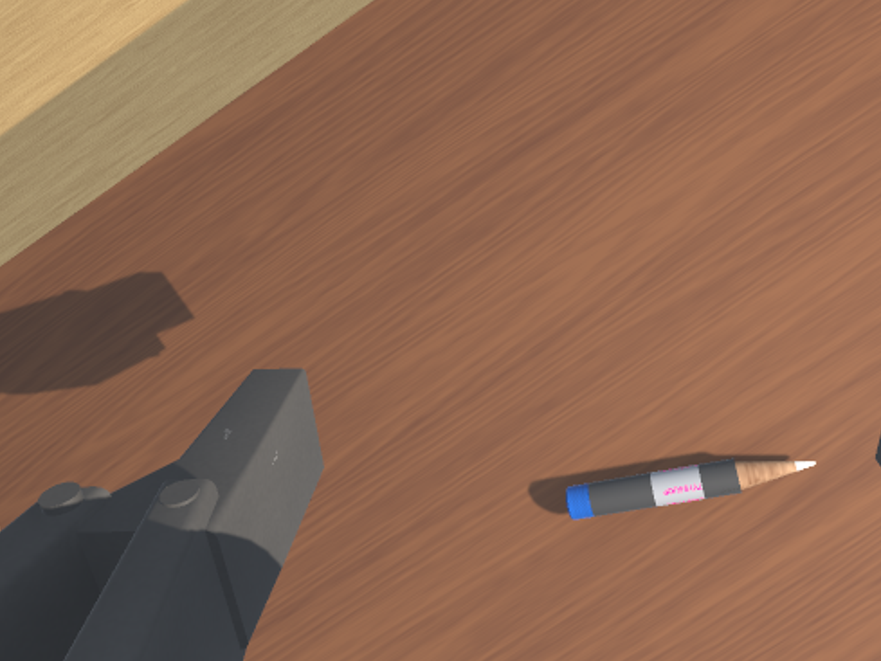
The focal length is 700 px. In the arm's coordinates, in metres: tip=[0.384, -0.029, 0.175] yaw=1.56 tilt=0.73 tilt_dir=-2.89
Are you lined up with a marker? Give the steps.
Marker: at (672, 487)
Going straight down, the gripper lands at: (668, 447)
Error right in the image ≈ 0.001 m
Error up in the image ≈ -0.017 m
Image right, in the arm's axes = (cos(yaw), sin(yaw)) = (cos(1.56), sin(1.56)) = (0.011, 1.000)
Image up, in the arm's axes = (-sin(yaw), cos(yaw)) = (-1.000, 0.011)
Move = error right · image right + error up · image up = 0.001 · (0.011, 1.000) + (-0.017) · (-1.000, 0.011) = (0.017, 0.001) m
Target = tip + move = (0.384, -0.029) + (0.017, 0.001) = (0.401, -0.028) m
Length of the move = √(0.017² + 0.001²) = 0.017 m
Lined up (within 0.02 m)? 0.017 < 0.02, so yes
